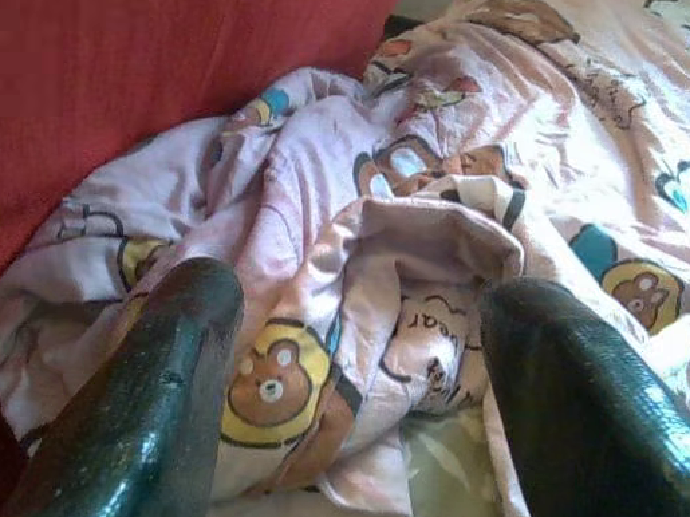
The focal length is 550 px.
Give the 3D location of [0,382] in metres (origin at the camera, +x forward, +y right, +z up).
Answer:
(0.359, -0.235, -0.084)

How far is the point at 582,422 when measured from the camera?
0.221ft

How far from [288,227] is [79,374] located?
171mm

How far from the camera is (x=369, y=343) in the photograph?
13.50 inches

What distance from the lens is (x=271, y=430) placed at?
0.977ft

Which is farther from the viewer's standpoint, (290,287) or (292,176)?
(292,176)

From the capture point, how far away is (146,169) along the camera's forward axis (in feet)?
1.36

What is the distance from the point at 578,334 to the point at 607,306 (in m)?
0.36

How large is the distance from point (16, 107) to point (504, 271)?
31.8 centimetres

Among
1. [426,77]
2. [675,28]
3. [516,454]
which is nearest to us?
[516,454]

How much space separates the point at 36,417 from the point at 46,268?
0.10 meters

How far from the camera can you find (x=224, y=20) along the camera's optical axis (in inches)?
15.69

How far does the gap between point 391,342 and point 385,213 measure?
0.09 m

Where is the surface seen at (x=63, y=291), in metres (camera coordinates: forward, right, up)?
(0.359, -0.190, -0.022)

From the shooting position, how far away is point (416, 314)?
0.38 meters

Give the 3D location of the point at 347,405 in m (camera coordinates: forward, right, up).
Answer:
(0.324, 0.001, -0.087)

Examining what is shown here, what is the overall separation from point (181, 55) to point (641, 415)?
1.289ft

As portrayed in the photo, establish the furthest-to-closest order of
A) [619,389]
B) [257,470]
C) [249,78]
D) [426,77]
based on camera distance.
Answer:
[426,77] → [249,78] → [257,470] → [619,389]

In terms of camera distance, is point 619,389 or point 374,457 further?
point 374,457

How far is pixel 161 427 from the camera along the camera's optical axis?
2.29 inches

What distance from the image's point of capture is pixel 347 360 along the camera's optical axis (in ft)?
1.09

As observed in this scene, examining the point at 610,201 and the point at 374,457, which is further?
the point at 610,201

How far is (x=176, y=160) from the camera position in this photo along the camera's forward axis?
1.431 ft
